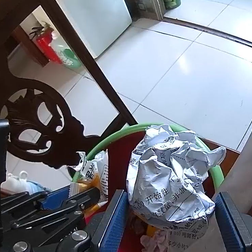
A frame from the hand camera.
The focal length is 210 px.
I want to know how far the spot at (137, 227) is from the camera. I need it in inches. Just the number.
17.3
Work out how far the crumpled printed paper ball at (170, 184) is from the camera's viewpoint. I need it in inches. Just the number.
4.3
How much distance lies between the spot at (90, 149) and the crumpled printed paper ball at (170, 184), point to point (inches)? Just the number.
17.9
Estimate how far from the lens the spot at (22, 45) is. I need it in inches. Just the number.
67.3
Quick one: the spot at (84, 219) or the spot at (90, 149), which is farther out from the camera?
spot at (90, 149)
